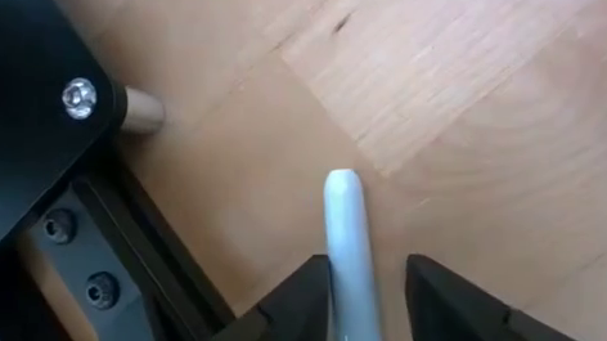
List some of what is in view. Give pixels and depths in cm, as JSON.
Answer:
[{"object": "white marker", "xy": [347, 265], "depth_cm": 10.7}]

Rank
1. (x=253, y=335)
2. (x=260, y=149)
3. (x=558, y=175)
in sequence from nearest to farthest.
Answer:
(x=253, y=335), (x=558, y=175), (x=260, y=149)

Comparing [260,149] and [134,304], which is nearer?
[134,304]

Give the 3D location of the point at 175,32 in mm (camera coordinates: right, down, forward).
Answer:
(-41, -44, 137)

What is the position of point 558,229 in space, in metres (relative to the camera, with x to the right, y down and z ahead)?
(0.062, 0.014, 0.097)

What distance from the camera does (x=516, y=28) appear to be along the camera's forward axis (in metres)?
0.103

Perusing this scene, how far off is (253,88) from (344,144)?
0.033 metres

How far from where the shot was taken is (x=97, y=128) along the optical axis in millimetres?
108

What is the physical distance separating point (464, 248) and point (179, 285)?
0.251ft

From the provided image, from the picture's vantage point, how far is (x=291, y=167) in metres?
0.121

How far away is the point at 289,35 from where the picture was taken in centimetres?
12.3

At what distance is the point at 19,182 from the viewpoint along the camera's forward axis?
11.4 centimetres

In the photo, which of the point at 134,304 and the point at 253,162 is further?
the point at 253,162

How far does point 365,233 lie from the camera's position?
0.109 m

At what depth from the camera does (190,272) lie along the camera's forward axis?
118 mm

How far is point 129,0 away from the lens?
0.144 meters

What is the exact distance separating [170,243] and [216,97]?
0.046 metres

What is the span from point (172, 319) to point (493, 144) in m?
0.092
